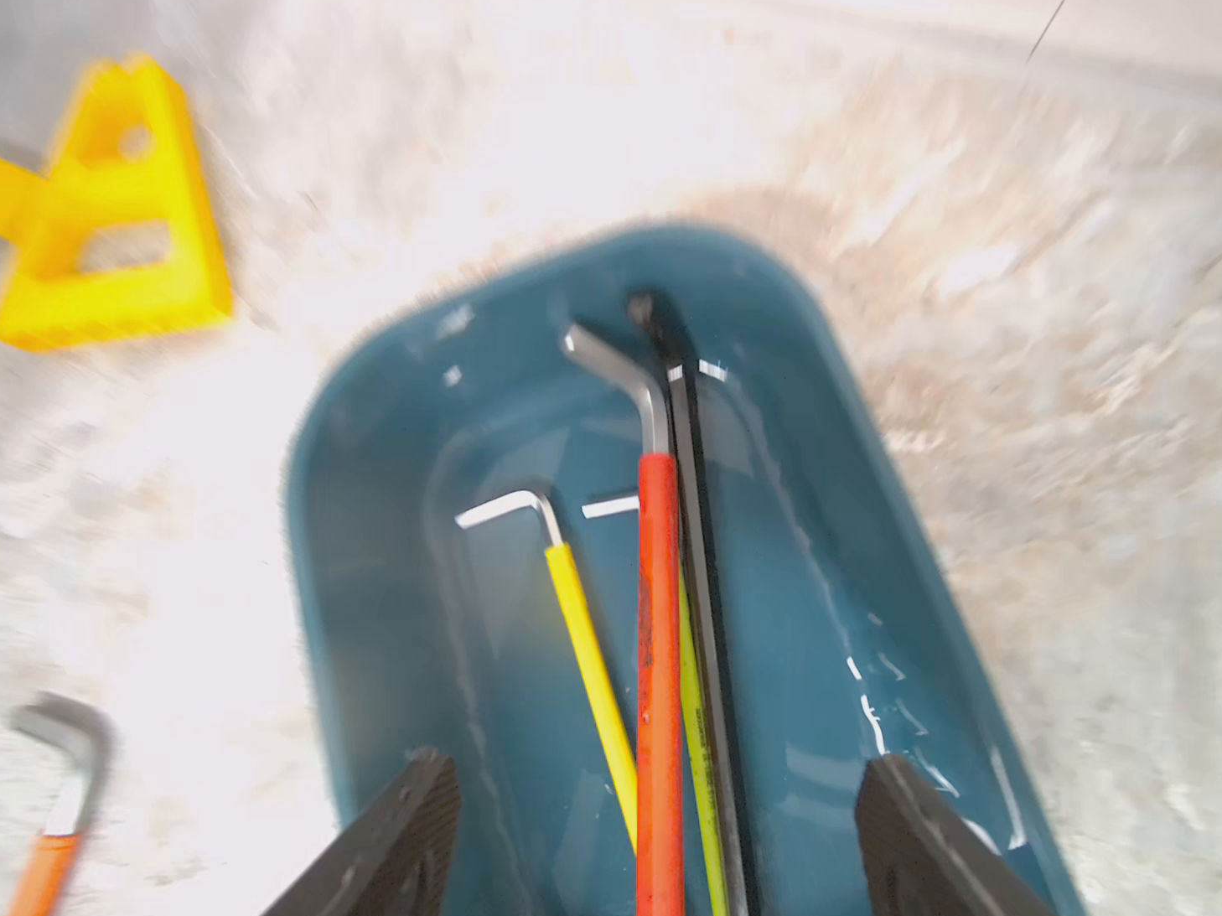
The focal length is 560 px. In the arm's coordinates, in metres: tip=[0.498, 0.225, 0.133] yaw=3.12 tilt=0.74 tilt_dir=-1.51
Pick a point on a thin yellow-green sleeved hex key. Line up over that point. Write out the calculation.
Thin yellow-green sleeved hex key: pixel (699, 750)
Going straight down, the gripper lands at: (684, 695)
Error right in the picture ≈ 0.005 m
Error up in the picture ≈ -0.018 m
Picture right, in the arm's axes = (cos(yaw), sin(yaw)) = (cos(3.12), sin(3.12)) = (-1.000, 0.022)
Picture up, in the arm's axes = (-sin(yaw), cos(yaw)) = (-0.022, -1.000)
Move = error right · picture right + error up · picture up = 0.005 · (-1.000, 0.022) + (-0.018) · (-0.022, -1.000) = (-0.005, 0.018) m
New position = tip + move = (0.498, 0.225) + (-0.005, 0.018) = (0.493, 0.243) m
Distance to move = √((-0.005)² + 0.018²) = 0.019 m
Lined up already (within 0.02 m)? 0.019 < 0.02, so yes
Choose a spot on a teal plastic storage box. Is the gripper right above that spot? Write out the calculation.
Teal plastic storage box: pixel (338, 481)
Going straight down, the gripper lands at: (684, 695)
Error right in the picture ≈ -0.105 m
Error up in the picture ≈ 0.061 m
Picture right, in the arm's axes = (cos(yaw), sin(yaw)) = (cos(3.12), sin(3.12)) = (-1.000, 0.022)
Picture up, in the arm's axes = (-sin(yaw), cos(yaw)) = (-0.022, -1.000)
Move = error right · picture right + error up · picture up = -0.105 · (-1.000, 0.022) + 0.061 · (-0.022, -1.000) = (0.104, -0.063) m
New position = tip + move = (0.498, 0.225) + (0.104, -0.063) = (0.602, 0.162) m
Distance to move = √(0.104² + (-0.063)²) = 0.122 m
Lined up (within 0.02 m)? 0.122 ≥ 0.02, so no
